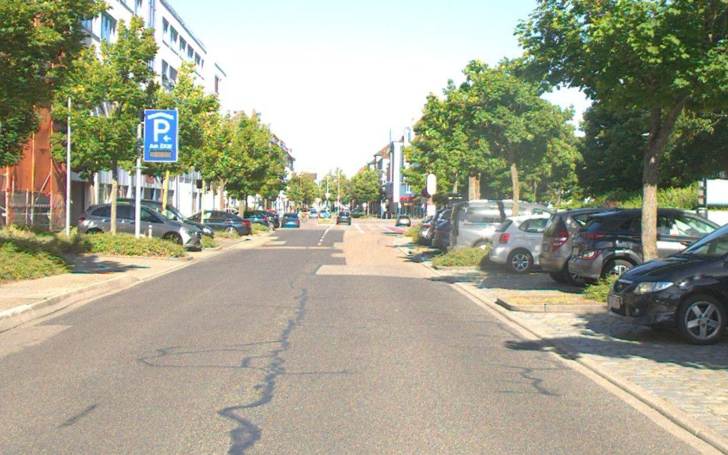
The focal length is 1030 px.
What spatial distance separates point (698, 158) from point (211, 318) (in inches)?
2035

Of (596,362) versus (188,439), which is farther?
(596,362)

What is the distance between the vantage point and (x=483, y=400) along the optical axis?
853 centimetres

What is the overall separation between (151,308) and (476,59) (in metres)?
26.0

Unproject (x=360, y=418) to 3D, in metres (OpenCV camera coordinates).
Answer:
(-0.03, 1.35, 7.66)

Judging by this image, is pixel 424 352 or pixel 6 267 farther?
pixel 6 267

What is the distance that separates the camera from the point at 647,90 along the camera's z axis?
53.1 ft

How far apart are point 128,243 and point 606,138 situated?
1746 inches

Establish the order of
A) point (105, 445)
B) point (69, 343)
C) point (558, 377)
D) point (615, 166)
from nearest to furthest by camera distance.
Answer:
point (105, 445) < point (558, 377) < point (69, 343) < point (615, 166)

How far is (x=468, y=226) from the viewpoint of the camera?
30.7m

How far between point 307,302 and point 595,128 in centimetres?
5985

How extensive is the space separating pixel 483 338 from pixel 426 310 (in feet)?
12.1

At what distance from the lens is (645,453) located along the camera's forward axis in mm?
6811

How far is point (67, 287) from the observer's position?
1795cm

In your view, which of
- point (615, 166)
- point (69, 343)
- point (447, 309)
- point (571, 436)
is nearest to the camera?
point (571, 436)

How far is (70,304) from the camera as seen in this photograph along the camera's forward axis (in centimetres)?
1686

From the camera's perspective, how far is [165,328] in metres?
13.2

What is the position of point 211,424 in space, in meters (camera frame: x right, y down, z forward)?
(-1.08, 1.33, 7.32)

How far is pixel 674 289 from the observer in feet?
40.5

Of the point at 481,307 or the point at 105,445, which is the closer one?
the point at 105,445

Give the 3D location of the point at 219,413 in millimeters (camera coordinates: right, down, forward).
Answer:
(-1074, 1325, 7732)

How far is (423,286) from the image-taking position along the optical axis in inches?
857

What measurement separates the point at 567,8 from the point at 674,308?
613 centimetres
